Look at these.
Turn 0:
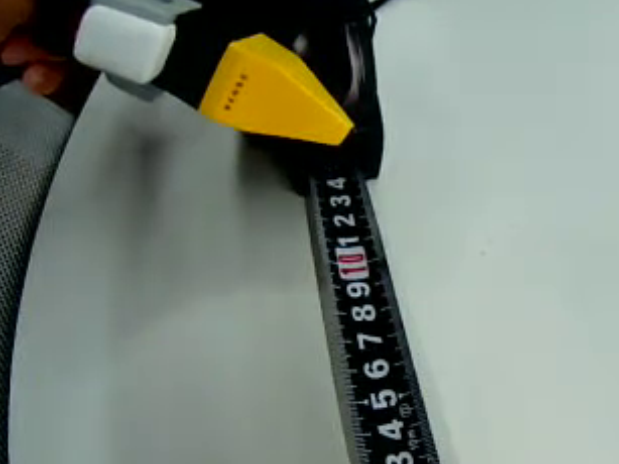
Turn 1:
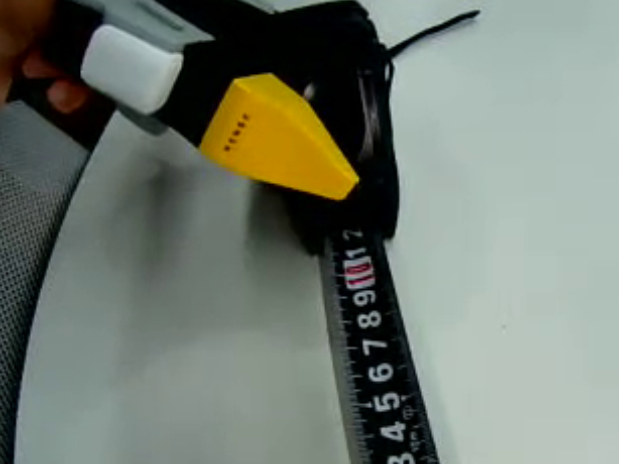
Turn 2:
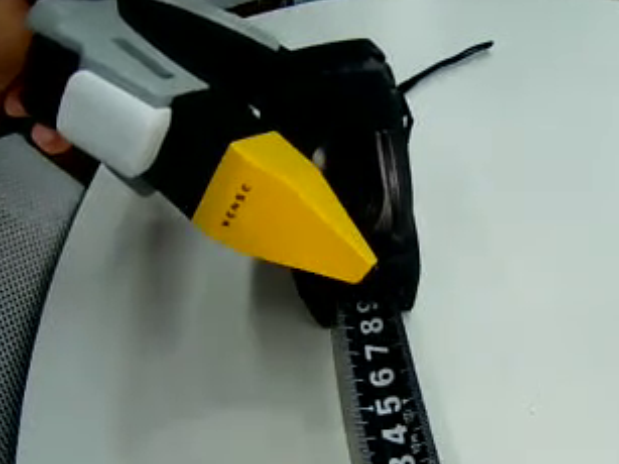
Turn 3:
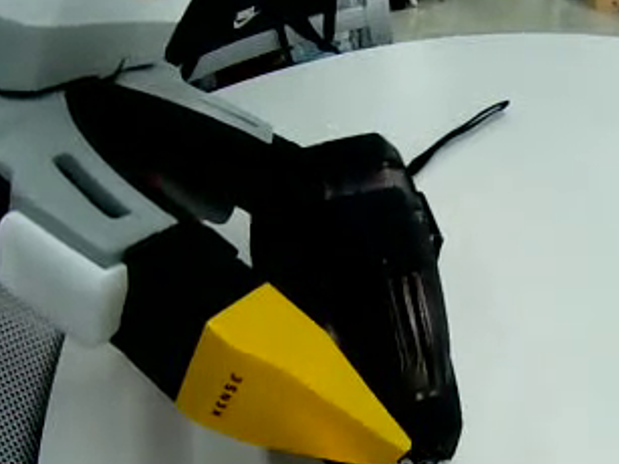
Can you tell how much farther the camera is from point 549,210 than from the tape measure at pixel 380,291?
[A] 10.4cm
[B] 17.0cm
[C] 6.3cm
[A]
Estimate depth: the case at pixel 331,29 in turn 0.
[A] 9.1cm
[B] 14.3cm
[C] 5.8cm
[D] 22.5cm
[B]
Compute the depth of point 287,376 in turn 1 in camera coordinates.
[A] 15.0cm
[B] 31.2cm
[A]
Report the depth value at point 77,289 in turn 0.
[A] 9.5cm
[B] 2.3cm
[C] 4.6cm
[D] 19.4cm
[D]
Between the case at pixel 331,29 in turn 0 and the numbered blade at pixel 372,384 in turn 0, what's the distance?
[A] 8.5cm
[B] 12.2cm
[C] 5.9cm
[B]
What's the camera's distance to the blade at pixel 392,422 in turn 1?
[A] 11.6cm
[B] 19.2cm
[A]
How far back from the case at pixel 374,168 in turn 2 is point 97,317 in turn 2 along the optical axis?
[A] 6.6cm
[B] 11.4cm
[A]
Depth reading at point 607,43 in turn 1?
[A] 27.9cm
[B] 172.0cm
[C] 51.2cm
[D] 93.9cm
[A]
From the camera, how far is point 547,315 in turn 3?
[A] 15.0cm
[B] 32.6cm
[A]
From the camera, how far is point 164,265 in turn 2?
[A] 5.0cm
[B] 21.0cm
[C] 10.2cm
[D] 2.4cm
[B]
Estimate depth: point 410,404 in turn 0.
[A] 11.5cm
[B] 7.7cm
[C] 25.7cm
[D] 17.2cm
[A]
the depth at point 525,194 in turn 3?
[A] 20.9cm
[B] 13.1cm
[A]
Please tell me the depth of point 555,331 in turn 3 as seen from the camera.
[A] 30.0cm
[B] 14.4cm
[B]
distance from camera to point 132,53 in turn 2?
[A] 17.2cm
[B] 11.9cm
[B]
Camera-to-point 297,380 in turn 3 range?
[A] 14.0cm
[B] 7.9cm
[B]
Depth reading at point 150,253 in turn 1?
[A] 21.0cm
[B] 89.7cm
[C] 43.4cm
[A]
